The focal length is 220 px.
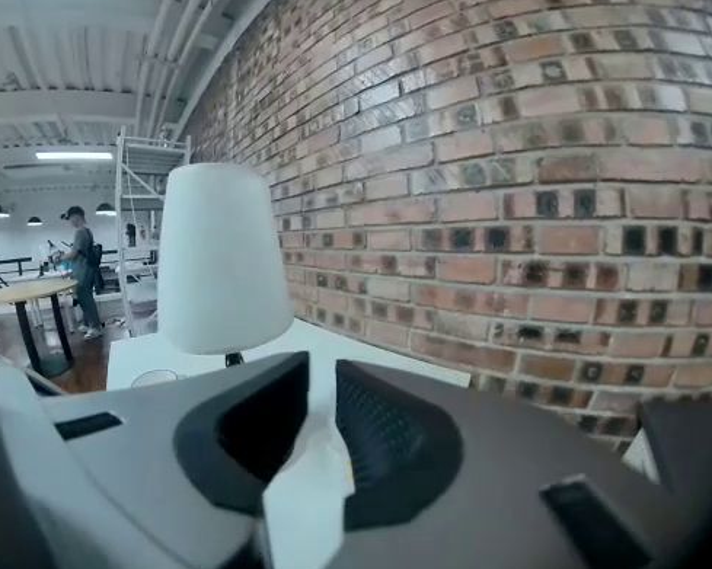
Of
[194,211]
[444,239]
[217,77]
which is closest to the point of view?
[194,211]

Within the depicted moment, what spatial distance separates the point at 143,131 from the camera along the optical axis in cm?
167.1

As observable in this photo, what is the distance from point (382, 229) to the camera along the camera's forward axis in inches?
20.45

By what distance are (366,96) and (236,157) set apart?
2.612ft

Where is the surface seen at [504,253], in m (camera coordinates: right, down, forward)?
(0.280, -0.048, 0.381)

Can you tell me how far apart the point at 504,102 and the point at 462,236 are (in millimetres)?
276

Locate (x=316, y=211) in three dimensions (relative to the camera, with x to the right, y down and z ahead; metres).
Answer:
(-0.117, -0.221, 0.633)

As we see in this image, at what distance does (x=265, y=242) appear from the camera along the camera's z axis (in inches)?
7.76

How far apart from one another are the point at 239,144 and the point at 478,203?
1.086 metres

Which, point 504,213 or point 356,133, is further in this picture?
point 356,133

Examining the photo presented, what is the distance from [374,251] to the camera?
1.792ft

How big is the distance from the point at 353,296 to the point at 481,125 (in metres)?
0.504

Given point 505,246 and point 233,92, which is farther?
point 233,92

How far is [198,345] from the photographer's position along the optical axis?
0.164 meters

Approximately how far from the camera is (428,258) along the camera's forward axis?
472 millimetres

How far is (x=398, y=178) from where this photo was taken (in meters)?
0.464

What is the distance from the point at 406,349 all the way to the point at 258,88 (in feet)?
3.926

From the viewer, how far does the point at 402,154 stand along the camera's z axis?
17.45 inches

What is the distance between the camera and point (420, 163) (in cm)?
42.8

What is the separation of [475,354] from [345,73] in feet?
2.592

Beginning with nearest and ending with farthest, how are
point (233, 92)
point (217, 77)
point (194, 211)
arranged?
point (194, 211)
point (233, 92)
point (217, 77)

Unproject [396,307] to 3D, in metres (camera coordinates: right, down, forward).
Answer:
(0.099, 0.057, 0.544)

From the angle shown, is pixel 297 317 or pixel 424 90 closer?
pixel 424 90
